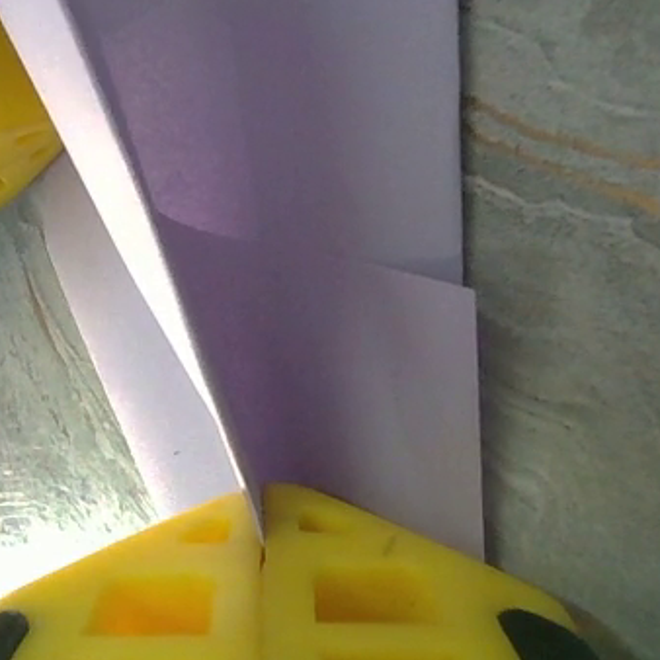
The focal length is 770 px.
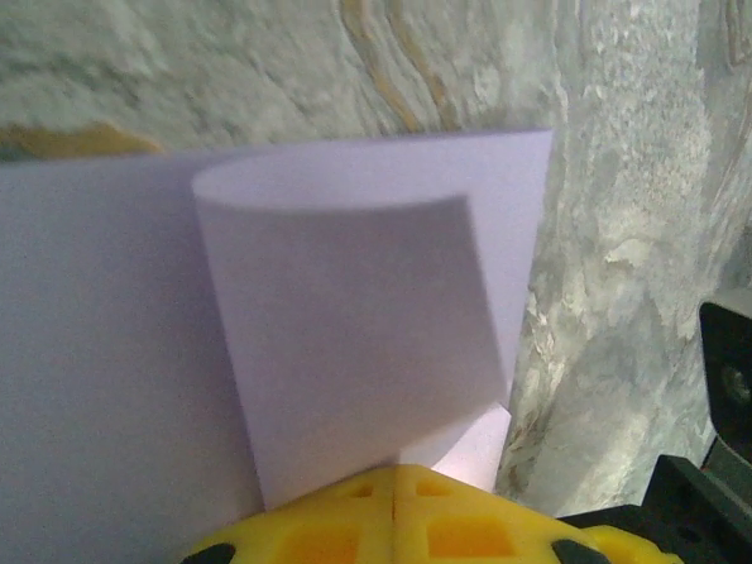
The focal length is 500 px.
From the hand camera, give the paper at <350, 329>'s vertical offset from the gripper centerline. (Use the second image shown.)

Up by 3.7 centimetres

